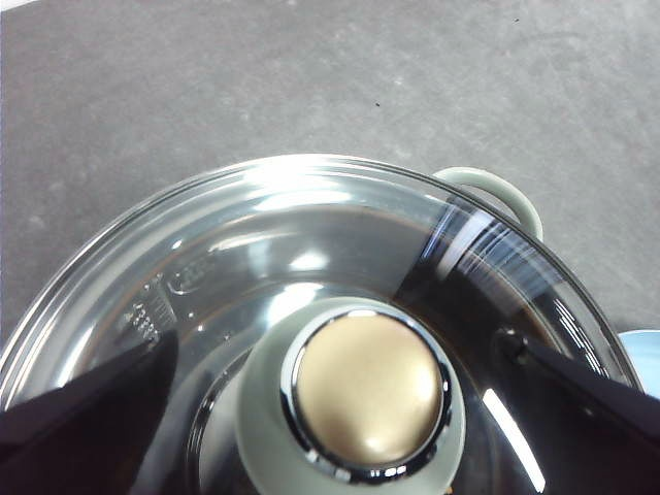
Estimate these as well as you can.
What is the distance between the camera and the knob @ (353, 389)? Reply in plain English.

Somewhere near 0.123m.

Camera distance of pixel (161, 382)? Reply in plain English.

That's 0.118m.

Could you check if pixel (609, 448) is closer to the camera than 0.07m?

No

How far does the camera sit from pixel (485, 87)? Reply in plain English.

Somewhere near 0.475m.

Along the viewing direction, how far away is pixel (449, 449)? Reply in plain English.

0.140m.

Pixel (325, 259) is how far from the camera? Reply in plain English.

The camera is 0.235m from pixel (325, 259).

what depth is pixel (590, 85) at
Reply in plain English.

0.495m, roughly.

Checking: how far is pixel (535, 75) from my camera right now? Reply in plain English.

Looks like 0.492m.

